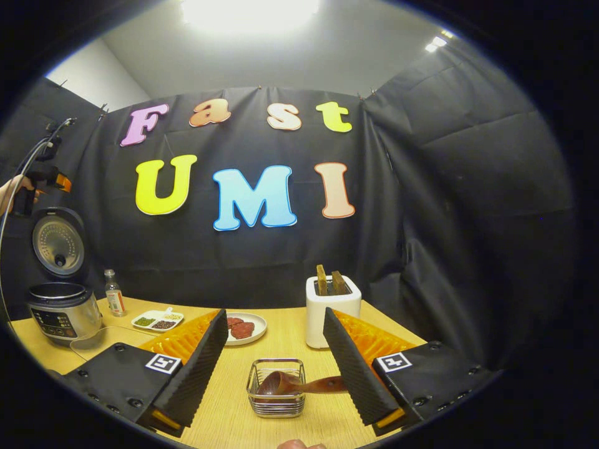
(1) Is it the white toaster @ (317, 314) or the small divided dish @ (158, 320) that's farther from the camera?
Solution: the small divided dish
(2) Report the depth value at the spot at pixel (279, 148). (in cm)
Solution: 88.5 cm
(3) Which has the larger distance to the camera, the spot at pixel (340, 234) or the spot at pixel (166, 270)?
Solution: the spot at pixel (340, 234)
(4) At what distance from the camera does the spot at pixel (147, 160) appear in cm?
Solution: 69.1 cm
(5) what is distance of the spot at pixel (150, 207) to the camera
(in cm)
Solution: 67.1 cm
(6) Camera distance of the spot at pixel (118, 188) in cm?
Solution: 62.8 cm
